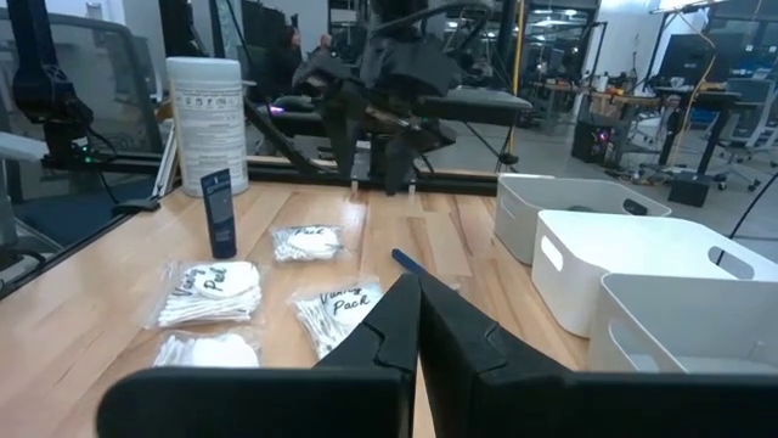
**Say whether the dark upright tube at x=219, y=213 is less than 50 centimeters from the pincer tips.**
yes

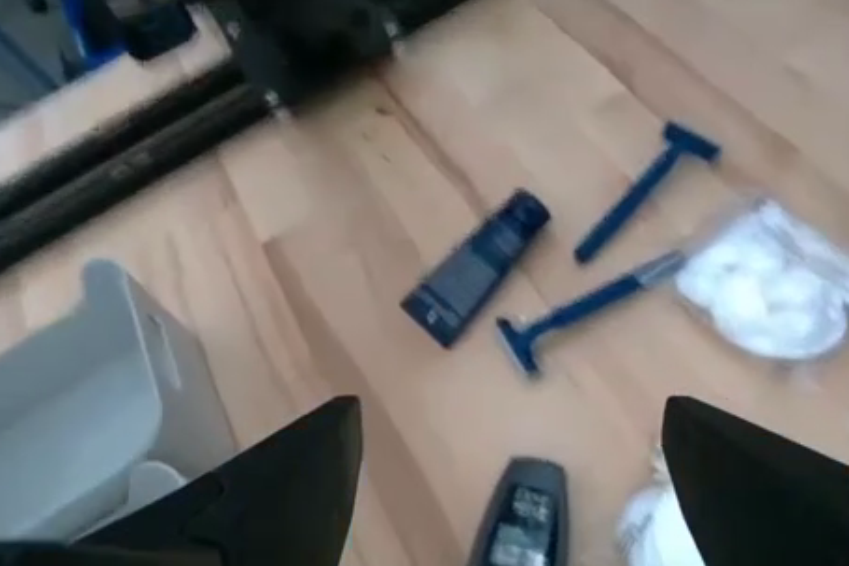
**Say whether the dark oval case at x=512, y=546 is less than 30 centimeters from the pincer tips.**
yes

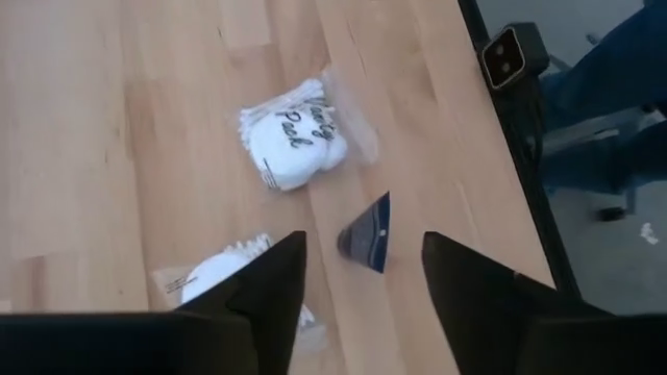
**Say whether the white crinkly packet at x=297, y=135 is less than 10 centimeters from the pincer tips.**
no

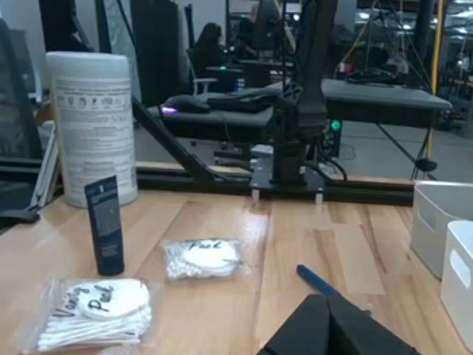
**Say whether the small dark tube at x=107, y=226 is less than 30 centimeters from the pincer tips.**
no

